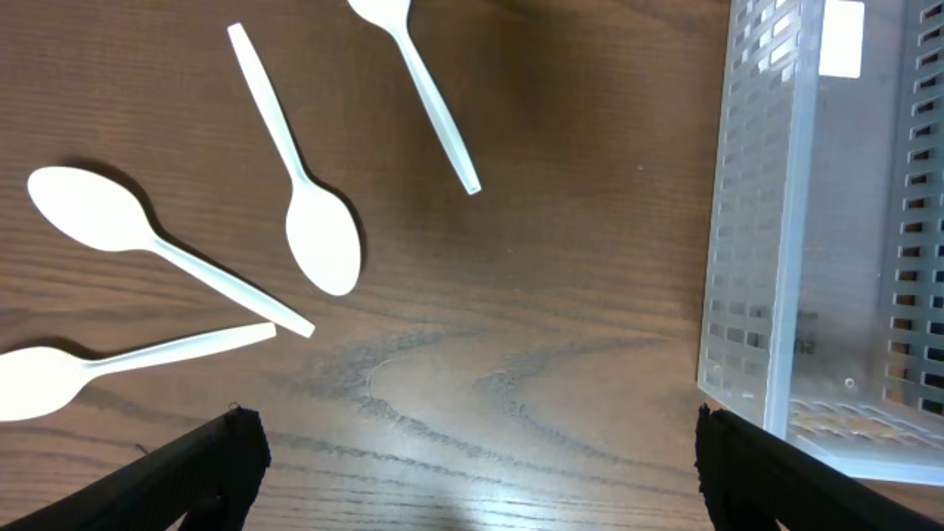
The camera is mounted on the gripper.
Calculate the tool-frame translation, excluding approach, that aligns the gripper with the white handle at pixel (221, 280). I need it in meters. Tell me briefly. Shift 0.147 metres to the left and 0.056 metres down.
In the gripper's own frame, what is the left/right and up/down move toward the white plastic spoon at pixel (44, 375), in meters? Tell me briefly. It's 0.246 metres to the left and 0.102 metres down.
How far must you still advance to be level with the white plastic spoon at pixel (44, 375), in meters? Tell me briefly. Looks like 0.143 metres.
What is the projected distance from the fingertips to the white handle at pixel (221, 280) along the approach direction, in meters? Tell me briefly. 0.171 metres ahead.
